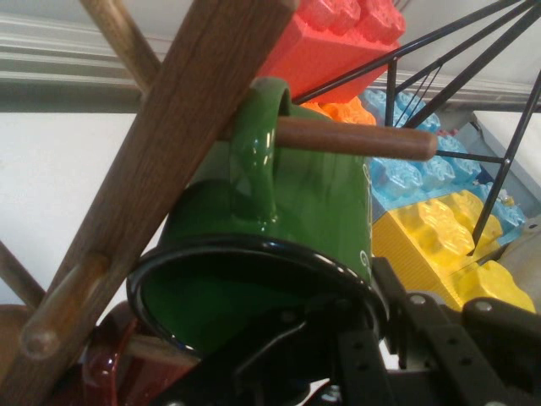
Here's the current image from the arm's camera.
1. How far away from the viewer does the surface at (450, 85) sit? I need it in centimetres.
94.0 centimetres
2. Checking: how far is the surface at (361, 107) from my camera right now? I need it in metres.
1.028 metres
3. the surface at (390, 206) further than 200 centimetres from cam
nope
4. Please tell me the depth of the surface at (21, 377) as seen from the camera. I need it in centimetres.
23.7 centimetres
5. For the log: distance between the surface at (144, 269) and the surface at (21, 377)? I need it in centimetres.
12.3 centimetres
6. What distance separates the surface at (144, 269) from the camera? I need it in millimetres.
161 millimetres
